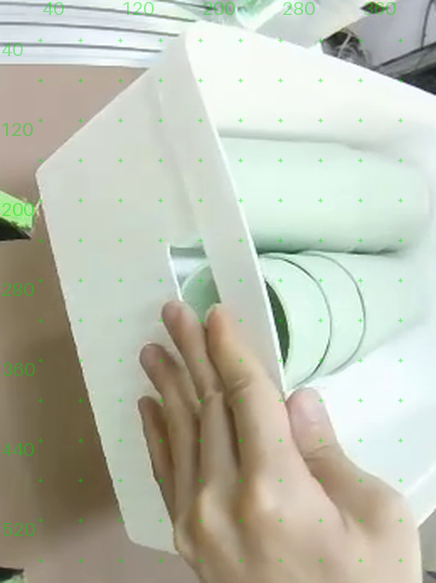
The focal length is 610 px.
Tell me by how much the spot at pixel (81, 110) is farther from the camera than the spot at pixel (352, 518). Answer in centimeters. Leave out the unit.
32.5
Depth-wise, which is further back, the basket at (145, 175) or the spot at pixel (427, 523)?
spot at pixel (427, 523)
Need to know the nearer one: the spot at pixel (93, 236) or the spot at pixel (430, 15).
spot at pixel (93, 236)
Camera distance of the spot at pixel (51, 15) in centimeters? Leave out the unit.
69.3
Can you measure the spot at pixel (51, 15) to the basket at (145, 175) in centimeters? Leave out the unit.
52.5
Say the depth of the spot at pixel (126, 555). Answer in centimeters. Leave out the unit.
48.5
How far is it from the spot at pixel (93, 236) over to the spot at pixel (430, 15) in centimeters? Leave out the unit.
241.1
